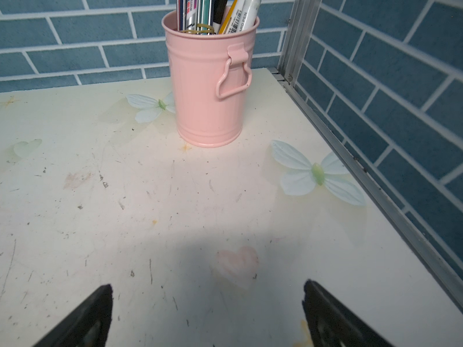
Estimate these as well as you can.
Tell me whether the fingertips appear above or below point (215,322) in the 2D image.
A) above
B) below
A)

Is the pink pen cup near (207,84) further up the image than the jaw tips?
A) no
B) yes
B)

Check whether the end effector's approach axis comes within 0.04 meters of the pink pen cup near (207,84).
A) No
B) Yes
A)

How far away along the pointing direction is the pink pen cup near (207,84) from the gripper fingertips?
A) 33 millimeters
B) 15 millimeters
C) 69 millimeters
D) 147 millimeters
D)

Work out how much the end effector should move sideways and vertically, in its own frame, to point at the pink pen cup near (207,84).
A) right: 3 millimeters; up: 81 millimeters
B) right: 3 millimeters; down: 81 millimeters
A)

